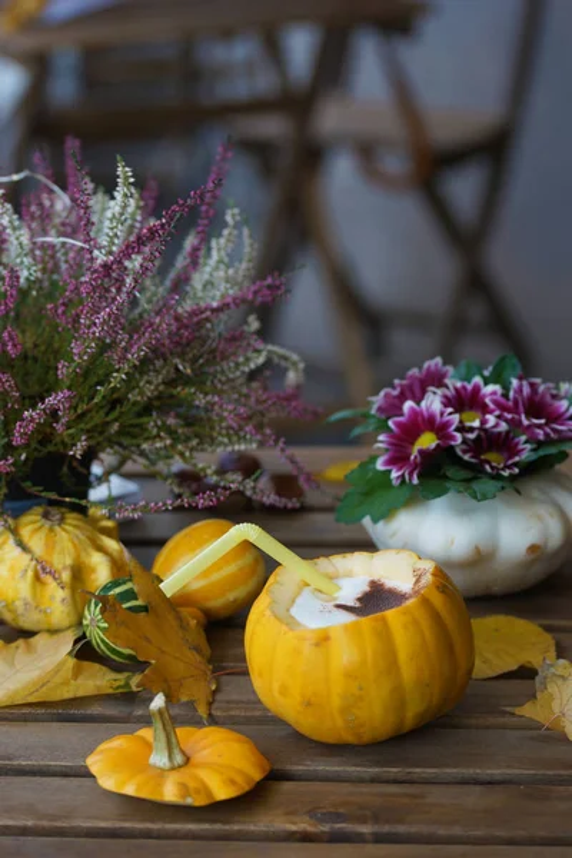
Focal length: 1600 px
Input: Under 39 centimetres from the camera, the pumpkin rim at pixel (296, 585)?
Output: no
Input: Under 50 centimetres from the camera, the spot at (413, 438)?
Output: no
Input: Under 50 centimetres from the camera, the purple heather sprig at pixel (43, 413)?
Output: no
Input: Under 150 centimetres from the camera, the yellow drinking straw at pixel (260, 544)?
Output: yes
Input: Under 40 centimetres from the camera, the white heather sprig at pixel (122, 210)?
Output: no
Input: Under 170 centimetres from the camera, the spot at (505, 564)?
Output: yes
